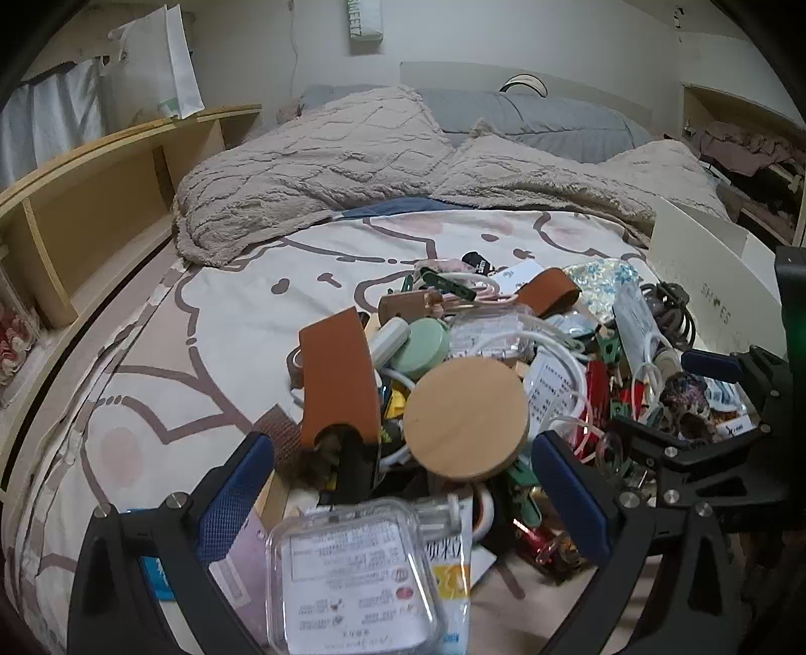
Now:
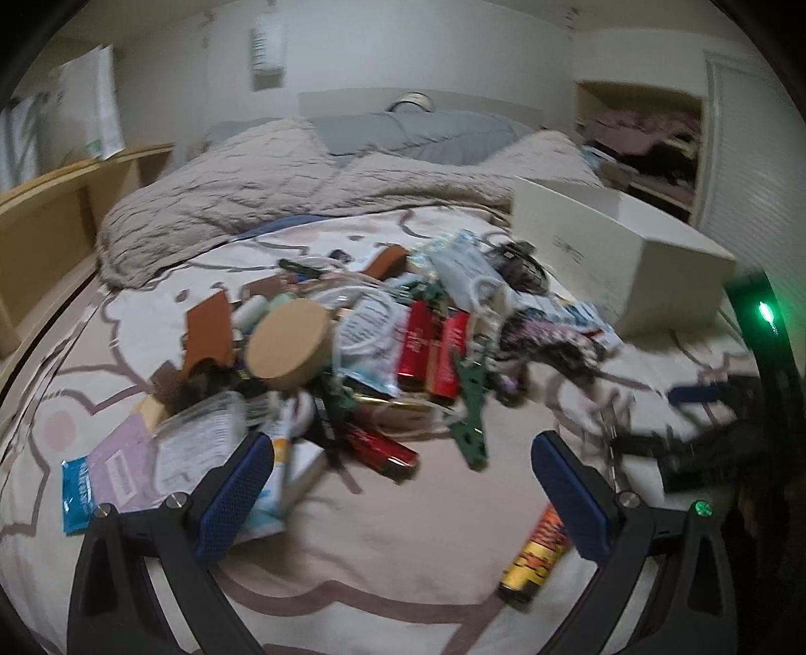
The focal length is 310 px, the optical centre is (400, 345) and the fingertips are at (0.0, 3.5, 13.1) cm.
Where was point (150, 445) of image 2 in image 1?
[270, 546]
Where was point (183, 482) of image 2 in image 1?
[338, 625]
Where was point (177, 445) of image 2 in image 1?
[313, 557]
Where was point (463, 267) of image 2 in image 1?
[637, 319]
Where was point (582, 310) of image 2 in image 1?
[726, 385]
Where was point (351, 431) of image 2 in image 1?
[523, 529]
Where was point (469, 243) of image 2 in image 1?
[634, 282]
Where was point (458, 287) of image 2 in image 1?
[633, 347]
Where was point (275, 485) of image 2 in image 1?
[464, 628]
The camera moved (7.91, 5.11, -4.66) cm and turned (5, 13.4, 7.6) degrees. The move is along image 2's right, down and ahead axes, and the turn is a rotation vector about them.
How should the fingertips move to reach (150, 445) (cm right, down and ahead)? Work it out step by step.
In image 1: (270, 546)
Lens distortion: too large to triangulate
Depth: about 14.0 cm
Right of the camera: about -15.7 cm
Down from the camera: about 6.3 cm
Offset = (right, down, depth) - fingertips = (-15.7, 6.3, 14.0) - (0.0, 3.5, 13.1) = (-15.7, 2.8, 0.9) cm
Would closing now pinch that exact spot? no
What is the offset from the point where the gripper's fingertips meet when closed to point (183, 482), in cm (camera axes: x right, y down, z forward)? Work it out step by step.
In image 1: (338, 625)
Lens distortion: too large to triangulate
Depth: about 11.2 cm
Right of the camera: about -10.5 cm
Down from the camera: about 6.7 cm
Offset = (right, down, depth) - fingertips = (-10.5, 6.7, 11.2) - (0.0, 3.5, 13.1) = (-10.5, 3.2, -1.9) cm
Would closing now pinch that exact spot? no
